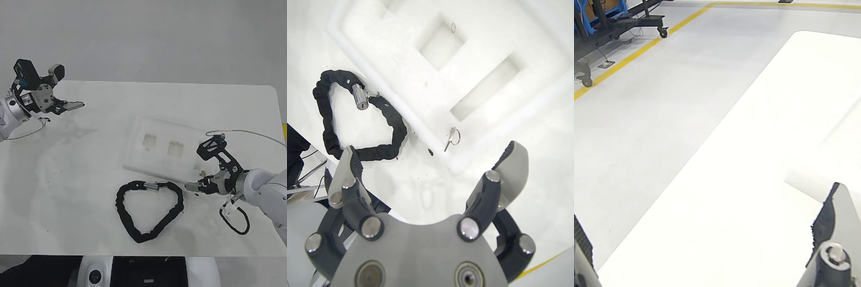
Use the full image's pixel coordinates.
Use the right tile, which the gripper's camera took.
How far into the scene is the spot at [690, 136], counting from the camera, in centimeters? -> 138.9 cm.
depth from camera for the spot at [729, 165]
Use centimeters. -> 37.2 cm.
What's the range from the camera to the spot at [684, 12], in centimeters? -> 310.9 cm.
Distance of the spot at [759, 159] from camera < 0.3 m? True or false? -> False.
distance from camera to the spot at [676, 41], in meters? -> 2.457 m.
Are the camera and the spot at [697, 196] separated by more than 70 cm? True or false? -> False.
